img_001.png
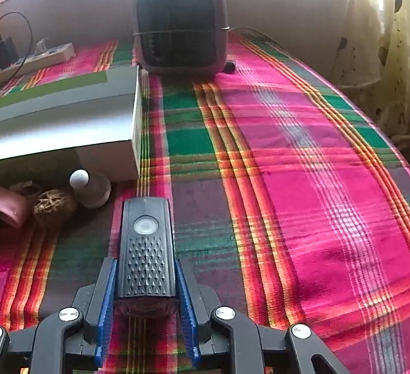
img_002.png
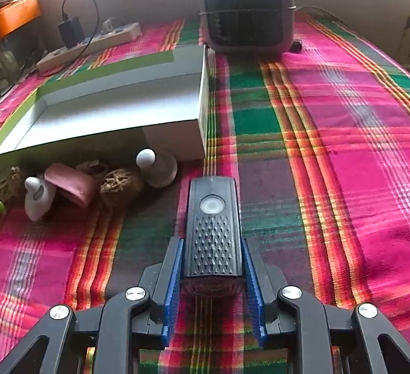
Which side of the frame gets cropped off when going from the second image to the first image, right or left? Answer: left
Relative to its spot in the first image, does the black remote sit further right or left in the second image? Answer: right
